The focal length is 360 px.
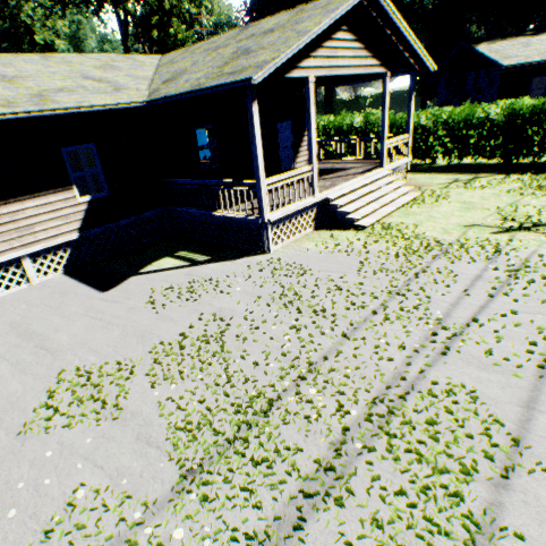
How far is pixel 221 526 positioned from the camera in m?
3.59

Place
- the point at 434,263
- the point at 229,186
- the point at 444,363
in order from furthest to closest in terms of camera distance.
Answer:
the point at 229,186
the point at 434,263
the point at 444,363

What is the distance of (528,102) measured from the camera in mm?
17624

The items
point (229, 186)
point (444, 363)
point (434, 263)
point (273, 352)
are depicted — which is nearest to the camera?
point (444, 363)

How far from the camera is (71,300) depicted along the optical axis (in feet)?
29.8

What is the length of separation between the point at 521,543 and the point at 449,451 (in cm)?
102

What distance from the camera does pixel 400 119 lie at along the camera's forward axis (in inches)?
810

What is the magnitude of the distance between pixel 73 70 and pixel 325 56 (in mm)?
8611

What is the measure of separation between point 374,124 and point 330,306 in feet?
56.4

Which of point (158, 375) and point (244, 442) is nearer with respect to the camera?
point (244, 442)

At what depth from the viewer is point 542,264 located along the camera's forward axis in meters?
8.34

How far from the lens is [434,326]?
658 cm

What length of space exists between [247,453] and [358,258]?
6493 mm

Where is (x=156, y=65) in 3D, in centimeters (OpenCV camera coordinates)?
(-498, -879, 1565)

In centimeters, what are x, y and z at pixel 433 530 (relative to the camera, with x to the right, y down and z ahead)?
(150, 244, 339)

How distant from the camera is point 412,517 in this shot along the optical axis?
3537 millimetres

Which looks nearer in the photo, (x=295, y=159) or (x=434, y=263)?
(x=434, y=263)

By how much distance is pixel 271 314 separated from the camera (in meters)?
7.51

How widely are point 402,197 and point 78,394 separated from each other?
12871 mm

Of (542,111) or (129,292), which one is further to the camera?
(542,111)

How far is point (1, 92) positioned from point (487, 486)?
42.6 feet

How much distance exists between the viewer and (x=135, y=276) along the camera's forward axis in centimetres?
1017

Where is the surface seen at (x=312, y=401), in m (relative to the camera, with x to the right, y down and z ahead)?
(0.54, 1.83, 5.08)
